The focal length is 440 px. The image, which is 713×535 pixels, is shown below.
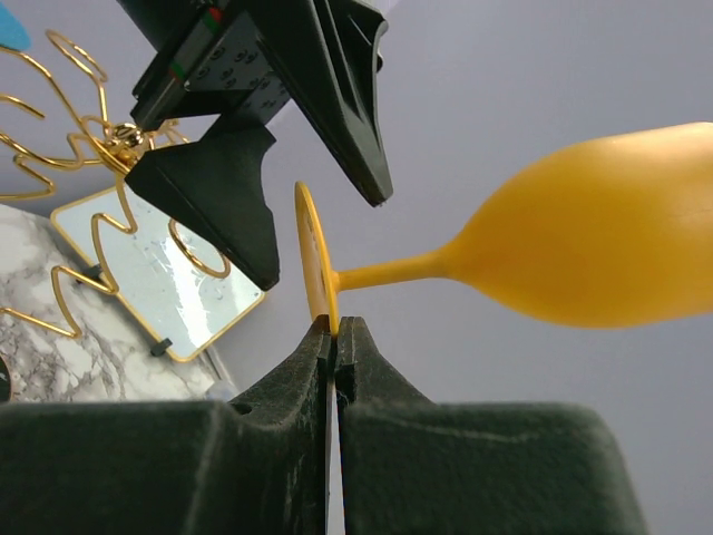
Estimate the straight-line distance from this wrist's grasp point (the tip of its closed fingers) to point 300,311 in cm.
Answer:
63.4

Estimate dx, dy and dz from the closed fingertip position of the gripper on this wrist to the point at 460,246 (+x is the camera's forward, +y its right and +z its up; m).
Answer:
(0.016, 0.045, 0.027)

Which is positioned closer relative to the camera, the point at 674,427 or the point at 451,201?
the point at 674,427

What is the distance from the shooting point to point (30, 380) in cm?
46.5

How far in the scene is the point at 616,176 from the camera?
14.6 cm

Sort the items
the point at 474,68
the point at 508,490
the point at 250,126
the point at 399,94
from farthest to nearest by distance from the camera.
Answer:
the point at 399,94
the point at 474,68
the point at 250,126
the point at 508,490

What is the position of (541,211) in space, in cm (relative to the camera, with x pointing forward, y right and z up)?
(15.3, 6.4, 2.0)

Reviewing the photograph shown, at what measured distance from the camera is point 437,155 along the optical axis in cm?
72.8

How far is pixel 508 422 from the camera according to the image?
0.034 meters

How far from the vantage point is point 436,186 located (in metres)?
0.719

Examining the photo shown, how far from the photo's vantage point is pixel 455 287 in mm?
682

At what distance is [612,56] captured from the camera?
64.2 cm

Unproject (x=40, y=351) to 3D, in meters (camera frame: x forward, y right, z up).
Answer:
(0.499, -0.366, -0.095)

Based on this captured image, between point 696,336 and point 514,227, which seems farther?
point 696,336

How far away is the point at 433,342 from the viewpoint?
67.7cm

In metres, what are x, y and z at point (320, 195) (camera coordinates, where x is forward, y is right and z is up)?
(0.802, -0.070, 0.135)

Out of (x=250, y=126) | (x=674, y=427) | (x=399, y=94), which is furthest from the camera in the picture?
(x=399, y=94)

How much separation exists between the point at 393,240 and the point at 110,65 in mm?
483

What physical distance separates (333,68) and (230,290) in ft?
2.148

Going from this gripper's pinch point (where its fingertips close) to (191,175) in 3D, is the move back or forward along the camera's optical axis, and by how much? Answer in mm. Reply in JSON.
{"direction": "forward", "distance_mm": 38}

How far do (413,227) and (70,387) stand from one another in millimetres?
520

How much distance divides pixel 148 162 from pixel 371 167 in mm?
95

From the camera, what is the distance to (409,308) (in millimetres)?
702

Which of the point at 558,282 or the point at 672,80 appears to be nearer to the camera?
the point at 558,282

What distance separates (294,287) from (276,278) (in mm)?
603

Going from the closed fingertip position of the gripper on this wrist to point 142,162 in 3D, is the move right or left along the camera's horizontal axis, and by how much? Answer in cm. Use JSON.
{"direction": "left", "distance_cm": 8.3}

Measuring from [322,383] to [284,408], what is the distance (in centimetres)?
1.6
